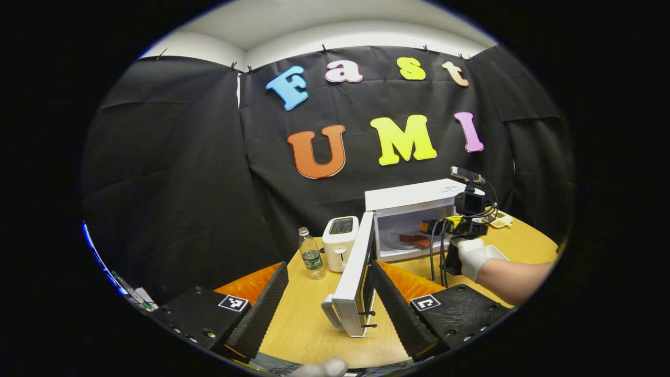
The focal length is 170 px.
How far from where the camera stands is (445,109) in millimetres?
713

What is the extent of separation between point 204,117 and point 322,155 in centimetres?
68.9

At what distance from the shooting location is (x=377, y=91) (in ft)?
2.505

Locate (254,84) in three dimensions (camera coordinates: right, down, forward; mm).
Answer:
(-507, -784, 788)

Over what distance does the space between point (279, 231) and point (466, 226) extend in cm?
89.4

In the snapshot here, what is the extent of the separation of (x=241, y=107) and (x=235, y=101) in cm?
6.8

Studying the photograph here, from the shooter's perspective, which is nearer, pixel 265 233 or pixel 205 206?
pixel 205 206

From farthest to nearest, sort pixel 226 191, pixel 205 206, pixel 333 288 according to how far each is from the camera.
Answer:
pixel 226 191 → pixel 205 206 → pixel 333 288

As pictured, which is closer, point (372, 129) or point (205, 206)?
point (205, 206)

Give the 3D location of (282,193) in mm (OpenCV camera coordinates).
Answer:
(-265, 17, 863)

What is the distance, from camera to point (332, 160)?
84.5 cm

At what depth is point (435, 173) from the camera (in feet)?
2.616

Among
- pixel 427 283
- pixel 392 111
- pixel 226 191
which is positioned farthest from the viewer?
pixel 392 111

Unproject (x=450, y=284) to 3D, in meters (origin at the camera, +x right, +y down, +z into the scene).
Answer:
(0.334, 0.298, 0.307)

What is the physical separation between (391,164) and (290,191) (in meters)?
0.560

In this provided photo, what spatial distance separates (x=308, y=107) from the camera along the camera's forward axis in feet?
2.663

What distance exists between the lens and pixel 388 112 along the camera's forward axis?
2.579 ft

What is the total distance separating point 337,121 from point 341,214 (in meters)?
0.560

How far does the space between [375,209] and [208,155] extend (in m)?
0.777

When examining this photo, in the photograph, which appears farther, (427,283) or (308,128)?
(308,128)

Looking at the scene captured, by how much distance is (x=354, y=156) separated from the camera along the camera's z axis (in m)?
0.839

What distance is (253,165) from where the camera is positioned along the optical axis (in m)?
0.844

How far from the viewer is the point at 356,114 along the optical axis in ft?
2.636
